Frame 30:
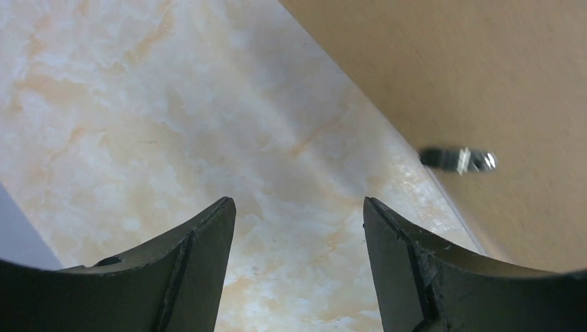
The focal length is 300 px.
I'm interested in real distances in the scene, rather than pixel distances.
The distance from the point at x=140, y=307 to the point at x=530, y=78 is 22 cm.
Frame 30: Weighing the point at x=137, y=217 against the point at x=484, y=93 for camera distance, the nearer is the point at x=484, y=93.
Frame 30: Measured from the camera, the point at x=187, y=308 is 9 cm away.
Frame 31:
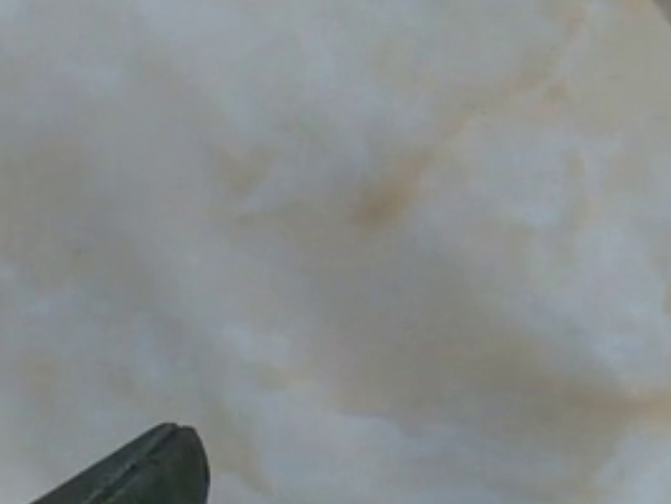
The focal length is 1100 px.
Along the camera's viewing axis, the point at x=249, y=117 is 19 cm out.
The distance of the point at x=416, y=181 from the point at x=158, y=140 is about 5 cm.
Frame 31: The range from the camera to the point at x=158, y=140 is 20 cm.
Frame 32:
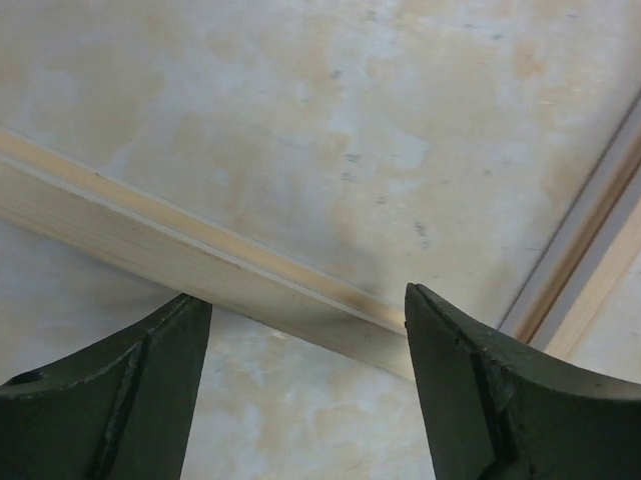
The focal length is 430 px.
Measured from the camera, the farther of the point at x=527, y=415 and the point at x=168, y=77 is the point at x=168, y=77.
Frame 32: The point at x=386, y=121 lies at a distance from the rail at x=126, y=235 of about 9 cm.
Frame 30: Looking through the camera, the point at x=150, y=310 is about 7 cm away.
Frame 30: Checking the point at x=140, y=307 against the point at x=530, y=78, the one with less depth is the point at x=140, y=307.
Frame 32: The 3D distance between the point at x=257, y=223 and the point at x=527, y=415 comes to 10 cm.
